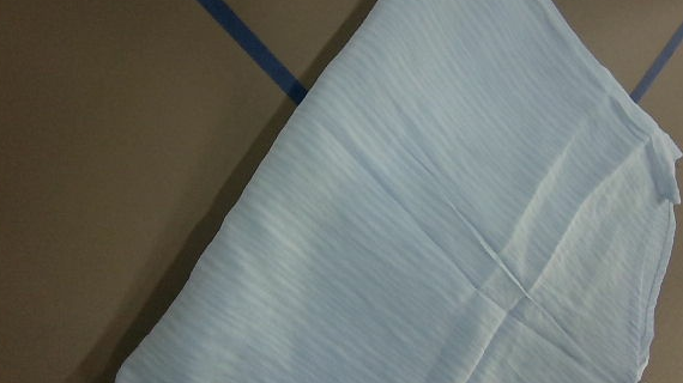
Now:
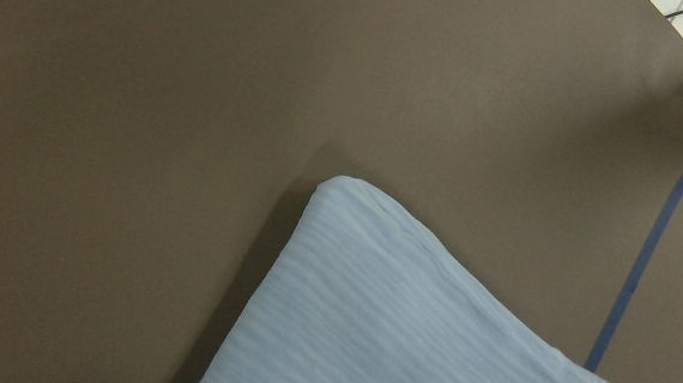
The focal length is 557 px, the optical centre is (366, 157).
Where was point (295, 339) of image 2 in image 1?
[425, 7]
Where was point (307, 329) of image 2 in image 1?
[433, 3]
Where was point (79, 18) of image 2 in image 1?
out of view
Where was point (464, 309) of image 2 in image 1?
[541, 24]
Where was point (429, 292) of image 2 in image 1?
[518, 3]
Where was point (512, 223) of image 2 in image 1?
out of view
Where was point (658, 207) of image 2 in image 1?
out of view
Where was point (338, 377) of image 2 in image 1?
[451, 43]
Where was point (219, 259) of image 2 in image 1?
out of view
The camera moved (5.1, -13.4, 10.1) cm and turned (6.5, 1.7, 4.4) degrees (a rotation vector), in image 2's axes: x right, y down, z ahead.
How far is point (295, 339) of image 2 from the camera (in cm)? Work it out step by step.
Match in image 1: (425, 7)
Lens distortion: small
Without the rotation = (425, 7) rotated by (-6.5, -1.7, -4.4) degrees = (398, 70)
Parallax in y = 70 − 339 = -269 px
Pixels from centre = 70 − 157 = -87 px
Depth = (focal length × move down − pixels from centre × move ahead) ÷ parallax = (557 × (-13.4) − (-87) × 10.1) ÷ (-269) = (-7463.8 − (-878.7)) ÷ (-269) = -6585.1 ÷ (-269) = 24.5 cm
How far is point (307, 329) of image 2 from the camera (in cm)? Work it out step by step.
Match in image 1: (433, 3)
Lens distortion: small
Without the rotation = (433, 3) rotated by (-6.5, -1.7, -4.4) degrees = (406, 66)
Parallax in y = 66 − 329 = -263 px
Pixels from centre = 66 − 157 = -91 px
Depth = (focal length × move down − pixels from centre × move ahead) ÷ parallax = (557 × (-13.4) − (-91) × 10.1) ÷ (-263) = (-7463.8 − (-919.1)) ÷ (-263) = -6544.7 ÷ (-263) = 24.9 cm
